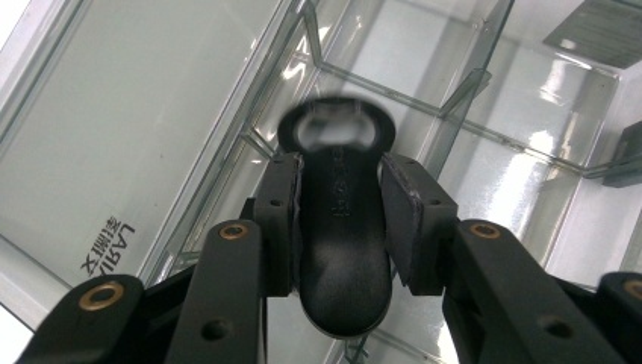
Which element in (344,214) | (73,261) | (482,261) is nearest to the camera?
(482,261)

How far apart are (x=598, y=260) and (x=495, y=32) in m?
0.106

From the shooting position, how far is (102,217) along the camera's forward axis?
0.508ft

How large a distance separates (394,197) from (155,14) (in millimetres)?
160

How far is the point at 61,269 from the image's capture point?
153 millimetres

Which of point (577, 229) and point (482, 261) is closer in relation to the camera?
point (482, 261)

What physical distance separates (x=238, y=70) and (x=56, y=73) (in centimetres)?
9.7

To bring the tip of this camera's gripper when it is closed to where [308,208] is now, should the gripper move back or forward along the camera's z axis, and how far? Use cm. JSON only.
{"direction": "back", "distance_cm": 2.1}

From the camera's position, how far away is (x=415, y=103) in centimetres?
14.8

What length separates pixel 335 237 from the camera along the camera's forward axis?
3.42 inches

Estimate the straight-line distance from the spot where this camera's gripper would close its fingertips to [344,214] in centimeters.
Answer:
2.4

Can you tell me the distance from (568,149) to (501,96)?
0.036 metres

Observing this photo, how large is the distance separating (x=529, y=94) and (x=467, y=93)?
26mm

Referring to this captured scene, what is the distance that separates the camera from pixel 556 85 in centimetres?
14.3

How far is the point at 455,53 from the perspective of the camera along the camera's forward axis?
150 millimetres

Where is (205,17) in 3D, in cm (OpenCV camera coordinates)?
(-5.8, -8.2, 16.4)

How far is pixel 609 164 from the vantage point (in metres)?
0.133

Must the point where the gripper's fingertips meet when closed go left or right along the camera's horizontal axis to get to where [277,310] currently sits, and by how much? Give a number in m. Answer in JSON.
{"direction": "left", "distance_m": 0.028}

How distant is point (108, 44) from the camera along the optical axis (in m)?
0.167

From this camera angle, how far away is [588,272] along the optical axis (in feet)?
0.436

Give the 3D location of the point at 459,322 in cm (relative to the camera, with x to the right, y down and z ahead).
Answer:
(2.9, 2.9, 6.7)

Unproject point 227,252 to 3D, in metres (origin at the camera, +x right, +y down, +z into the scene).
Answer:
(-0.018, 0.014, 0.064)

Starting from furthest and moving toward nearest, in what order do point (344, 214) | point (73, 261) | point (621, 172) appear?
point (73, 261) → point (621, 172) → point (344, 214)

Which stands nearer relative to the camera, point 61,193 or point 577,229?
point 577,229

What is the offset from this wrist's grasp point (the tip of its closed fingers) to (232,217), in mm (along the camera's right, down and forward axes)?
(-49, 14, 34)

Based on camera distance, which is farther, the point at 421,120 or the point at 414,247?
the point at 421,120

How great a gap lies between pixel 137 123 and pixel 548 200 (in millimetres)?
190
